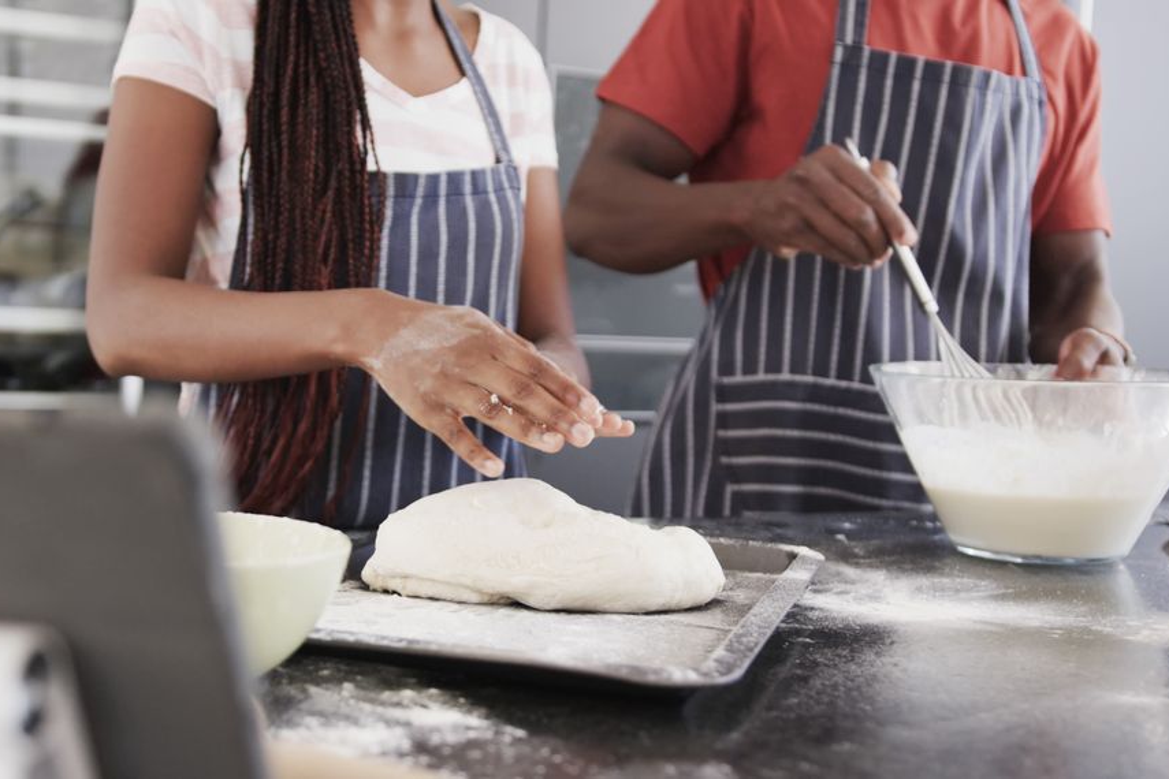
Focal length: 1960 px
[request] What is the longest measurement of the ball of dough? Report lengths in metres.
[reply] Based on the photo, the length of the ball of dough is estimated at 0.22 m.
